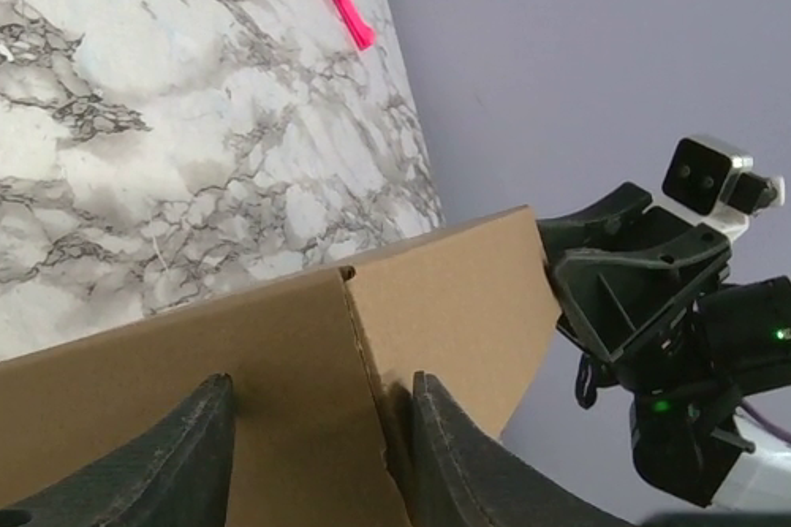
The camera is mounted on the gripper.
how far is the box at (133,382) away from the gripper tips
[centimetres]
4.5 cm
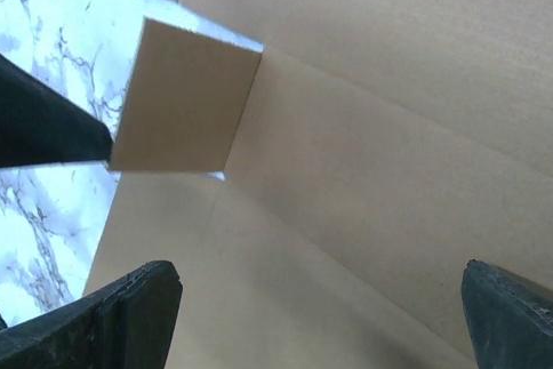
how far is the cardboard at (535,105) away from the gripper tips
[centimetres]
8.0 cm
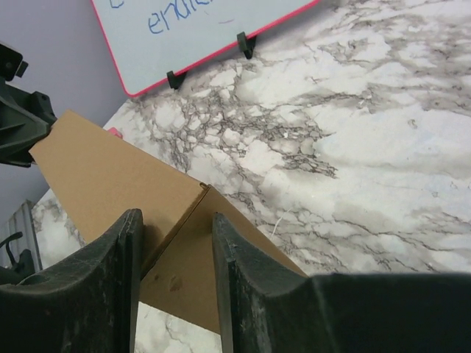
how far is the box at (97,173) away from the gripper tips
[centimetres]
8.5 cm
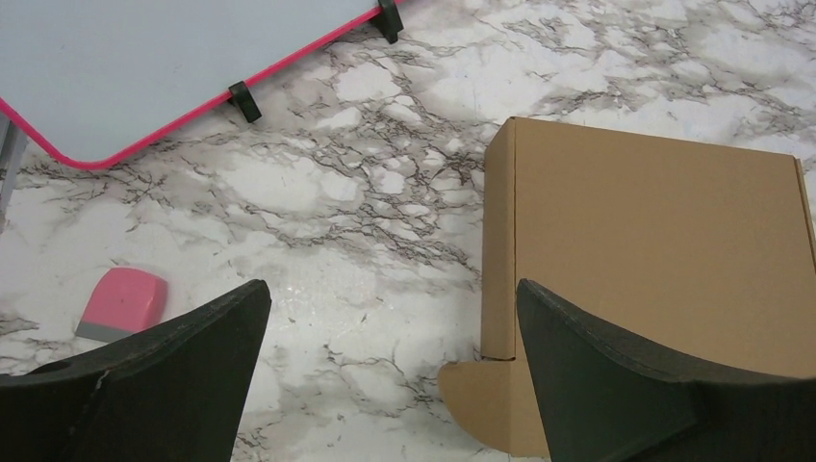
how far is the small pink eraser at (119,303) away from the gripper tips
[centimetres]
24.4 cm
